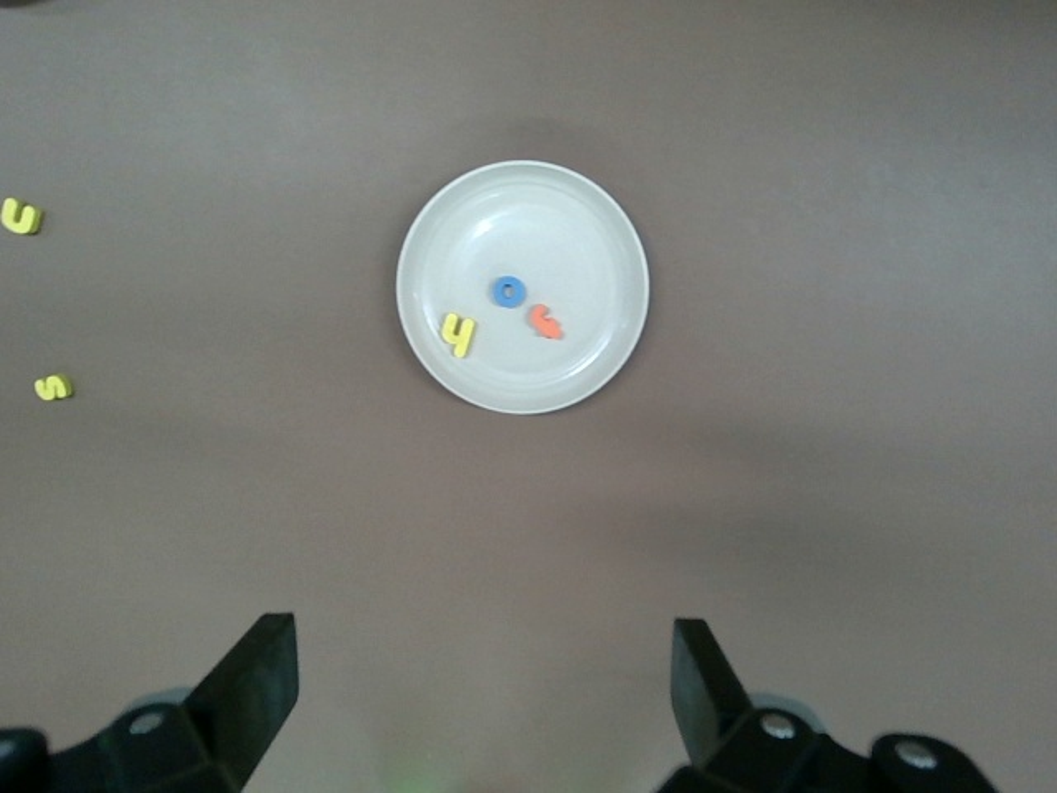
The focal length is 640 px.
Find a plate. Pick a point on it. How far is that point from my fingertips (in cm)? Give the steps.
Where the fingertips would meet: at (490, 631), depth ≈ 16.4 cm
Plate: at (522, 248), depth ≈ 51.5 cm
Ahead = object depth − fingertip depth = 51.5 − 16.4 = 35.1 cm
Right of the fingertips ≈ 0.3 cm
Down from the fingertips ≈ -18.1 cm
Straight-line distance = √(ahead² + right² + down²) = √(35.1² + 0.3² + (-18.1)²) = 39.5 cm
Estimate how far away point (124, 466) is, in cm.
56.5
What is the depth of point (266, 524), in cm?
57.7
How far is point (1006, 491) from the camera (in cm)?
56.4
